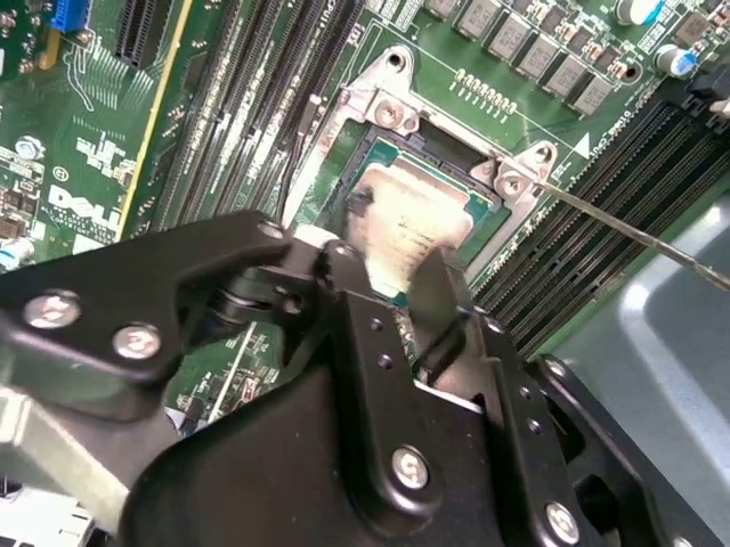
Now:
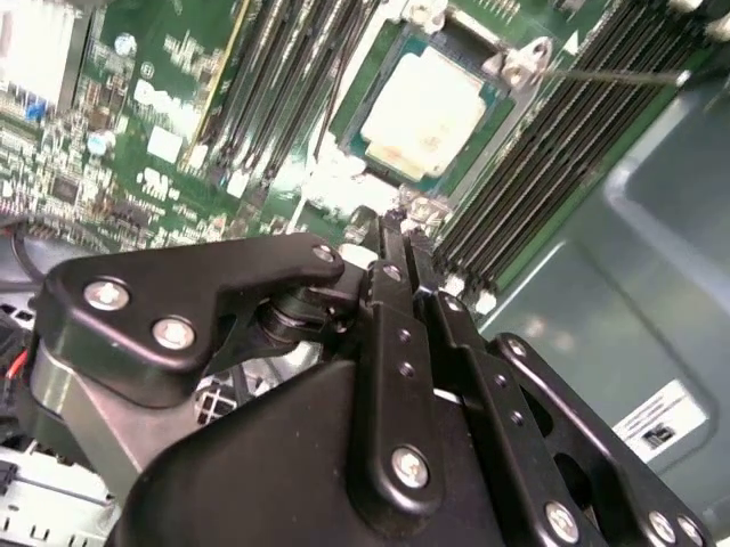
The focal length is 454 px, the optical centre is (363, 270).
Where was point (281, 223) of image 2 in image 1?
hidden
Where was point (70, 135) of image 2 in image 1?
out of view
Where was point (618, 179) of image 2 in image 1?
[637, 294]
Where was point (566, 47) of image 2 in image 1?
[575, 150]
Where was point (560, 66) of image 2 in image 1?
[566, 173]
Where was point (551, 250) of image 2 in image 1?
hidden
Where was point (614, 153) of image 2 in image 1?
[635, 264]
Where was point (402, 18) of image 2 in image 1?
[366, 119]
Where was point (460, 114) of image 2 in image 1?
[443, 226]
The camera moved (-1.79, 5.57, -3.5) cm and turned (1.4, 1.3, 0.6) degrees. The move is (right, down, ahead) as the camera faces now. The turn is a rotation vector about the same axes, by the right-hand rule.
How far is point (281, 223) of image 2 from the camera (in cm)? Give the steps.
In image 1: hidden, so can't triangulate
Depth by eye ≈ 22.6 cm
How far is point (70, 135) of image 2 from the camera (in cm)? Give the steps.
In image 1: out of view, so can't triangulate
Depth by eye ≈ 20.2 cm
